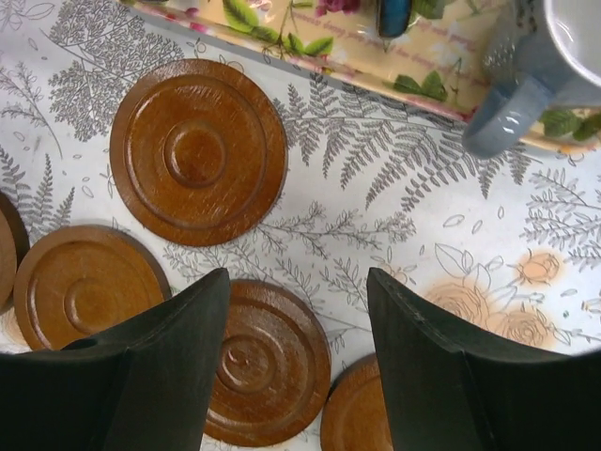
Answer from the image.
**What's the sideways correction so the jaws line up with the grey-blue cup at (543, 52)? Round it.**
right: 8 centimetres

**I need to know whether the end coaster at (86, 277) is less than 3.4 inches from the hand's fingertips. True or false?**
false

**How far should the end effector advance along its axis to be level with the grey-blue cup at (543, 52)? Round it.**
4 centimetres

